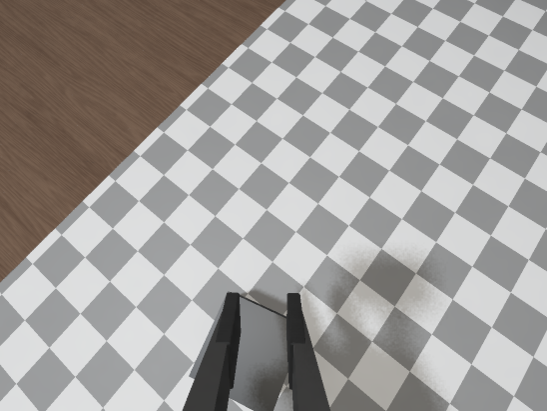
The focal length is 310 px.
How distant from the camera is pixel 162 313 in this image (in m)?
0.26

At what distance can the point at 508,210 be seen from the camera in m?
0.28

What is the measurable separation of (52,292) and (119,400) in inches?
4.20

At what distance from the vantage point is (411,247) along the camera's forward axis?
0.27 meters

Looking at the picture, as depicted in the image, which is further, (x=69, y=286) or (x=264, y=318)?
(x=69, y=286)

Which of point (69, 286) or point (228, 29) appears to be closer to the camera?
point (69, 286)

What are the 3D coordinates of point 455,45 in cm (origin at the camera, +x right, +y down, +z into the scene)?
(19.4, -17.1, 33.2)

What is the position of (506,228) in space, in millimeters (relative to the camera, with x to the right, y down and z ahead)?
(200, 19, 270)

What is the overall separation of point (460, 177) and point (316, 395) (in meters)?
0.27

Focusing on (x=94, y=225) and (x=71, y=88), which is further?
(x=71, y=88)

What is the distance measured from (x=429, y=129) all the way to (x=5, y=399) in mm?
428

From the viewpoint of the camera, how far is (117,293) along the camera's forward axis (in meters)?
0.26

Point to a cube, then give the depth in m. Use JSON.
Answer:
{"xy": [257, 357], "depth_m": 0.196}

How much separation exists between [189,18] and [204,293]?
1372 mm

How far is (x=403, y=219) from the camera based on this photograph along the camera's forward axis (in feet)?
0.90

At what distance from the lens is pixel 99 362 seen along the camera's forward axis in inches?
9.78

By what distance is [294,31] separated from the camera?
1.134 ft

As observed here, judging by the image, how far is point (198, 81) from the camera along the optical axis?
1190 mm
